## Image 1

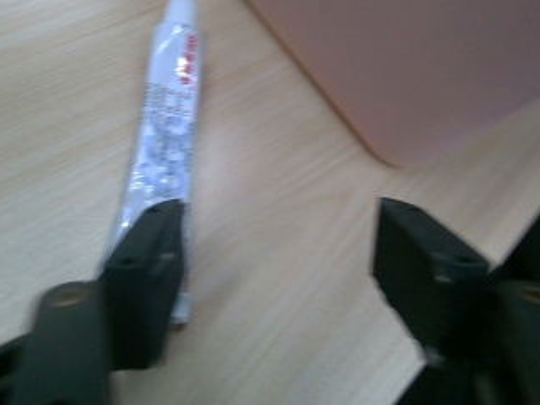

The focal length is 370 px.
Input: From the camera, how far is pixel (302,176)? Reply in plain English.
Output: The distance from the camera to pixel (302,176) is 16.0 cm.
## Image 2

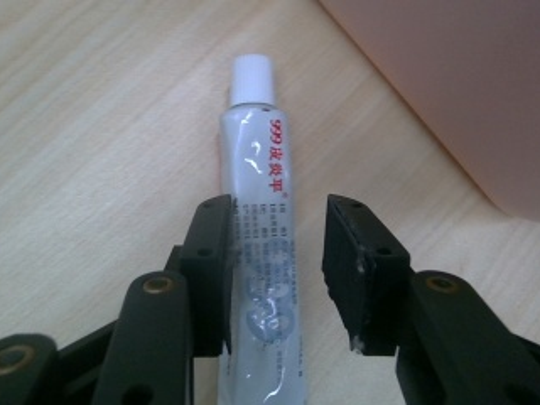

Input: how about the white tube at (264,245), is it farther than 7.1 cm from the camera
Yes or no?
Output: Yes.
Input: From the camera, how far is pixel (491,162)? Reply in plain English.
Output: The camera sees pixel (491,162) at a depth of 13.0 cm.
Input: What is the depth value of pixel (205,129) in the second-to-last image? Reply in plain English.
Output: In camera coordinates, pixel (205,129) in the second-to-last image has a depth of 15.2 cm.
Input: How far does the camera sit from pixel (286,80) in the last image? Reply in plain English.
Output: In camera coordinates, pixel (286,80) in the last image has a depth of 13.4 cm.
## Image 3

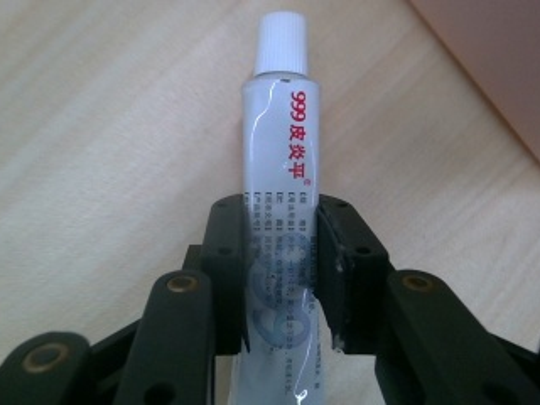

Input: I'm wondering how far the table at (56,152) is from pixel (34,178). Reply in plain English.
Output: The distance from pixel (34,178) to the table at (56,152) is 1.0 cm.
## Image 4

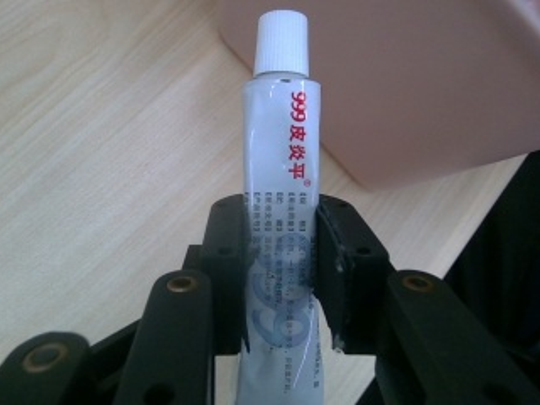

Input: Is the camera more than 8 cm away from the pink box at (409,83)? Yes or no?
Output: Yes.
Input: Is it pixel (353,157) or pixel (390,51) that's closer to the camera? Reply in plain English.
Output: When pixel (353,157) and pixel (390,51) are compared by distance to the camera, the closer is pixel (390,51).
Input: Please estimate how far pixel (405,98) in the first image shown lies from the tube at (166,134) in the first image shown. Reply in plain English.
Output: The segment joining pixel (405,98) in the first image shown and the tube at (166,134) in the first image shown has a length of 9.2 cm.
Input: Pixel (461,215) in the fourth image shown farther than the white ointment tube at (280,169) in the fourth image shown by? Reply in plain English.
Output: Pixel (461,215) in the fourth image shown is more remote from the camera than the white ointment tube at (280,169) in the fourth image shown by 14.1 cm.
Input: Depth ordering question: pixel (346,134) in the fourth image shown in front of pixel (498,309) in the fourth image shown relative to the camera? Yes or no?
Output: Yes.
